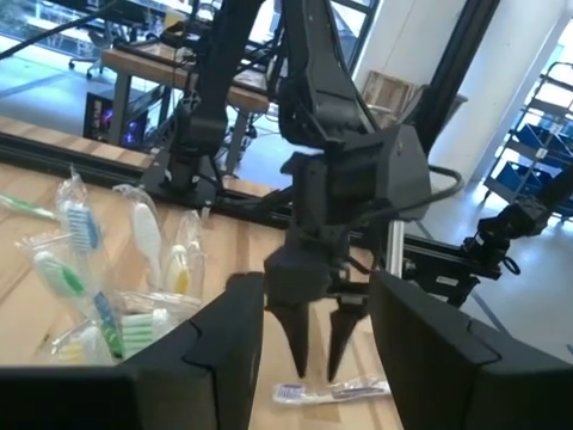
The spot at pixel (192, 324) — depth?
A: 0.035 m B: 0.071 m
B
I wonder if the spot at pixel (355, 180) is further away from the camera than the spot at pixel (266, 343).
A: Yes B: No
B
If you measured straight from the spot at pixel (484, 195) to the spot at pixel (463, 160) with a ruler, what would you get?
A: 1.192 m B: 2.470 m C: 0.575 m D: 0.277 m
C
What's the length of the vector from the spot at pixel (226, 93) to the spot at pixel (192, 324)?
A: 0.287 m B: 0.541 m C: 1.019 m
B
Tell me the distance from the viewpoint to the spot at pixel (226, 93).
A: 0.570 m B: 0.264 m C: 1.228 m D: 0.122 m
A
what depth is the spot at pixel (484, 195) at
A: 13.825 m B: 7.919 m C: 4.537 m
C
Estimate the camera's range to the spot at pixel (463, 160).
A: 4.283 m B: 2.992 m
A
